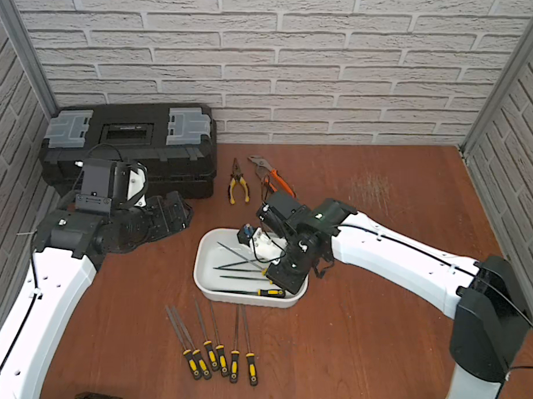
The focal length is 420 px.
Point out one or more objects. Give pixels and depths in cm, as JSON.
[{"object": "flat file", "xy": [189, 356], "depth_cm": 84.8}]
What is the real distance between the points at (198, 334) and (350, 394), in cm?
32.5
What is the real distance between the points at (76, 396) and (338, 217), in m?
0.497
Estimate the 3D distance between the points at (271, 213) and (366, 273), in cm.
18.2
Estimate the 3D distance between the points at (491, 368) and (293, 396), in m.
0.431
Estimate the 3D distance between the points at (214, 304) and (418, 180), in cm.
65.0
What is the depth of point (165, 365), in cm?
84.1
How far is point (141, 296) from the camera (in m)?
0.934
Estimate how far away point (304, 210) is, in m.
0.679
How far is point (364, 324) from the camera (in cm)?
90.3
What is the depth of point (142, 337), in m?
0.879
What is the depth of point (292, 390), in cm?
81.7
